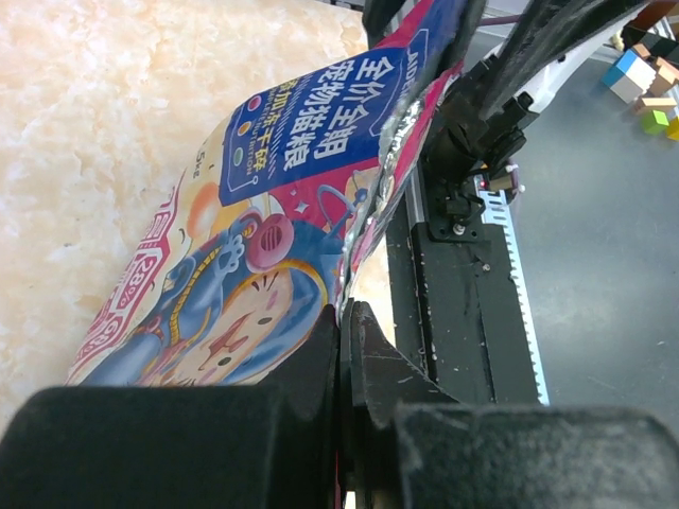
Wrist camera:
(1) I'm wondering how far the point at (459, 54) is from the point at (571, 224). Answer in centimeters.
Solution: about 49.5 centimeters
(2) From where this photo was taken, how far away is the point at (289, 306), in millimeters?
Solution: about 199 millimeters
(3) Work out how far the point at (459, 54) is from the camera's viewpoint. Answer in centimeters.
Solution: about 16.1 centimeters
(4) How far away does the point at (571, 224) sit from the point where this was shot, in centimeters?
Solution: about 58.3 centimeters
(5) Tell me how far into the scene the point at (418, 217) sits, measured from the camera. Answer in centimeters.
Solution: about 52.1 centimeters
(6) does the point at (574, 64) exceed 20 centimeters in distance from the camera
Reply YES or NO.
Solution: YES
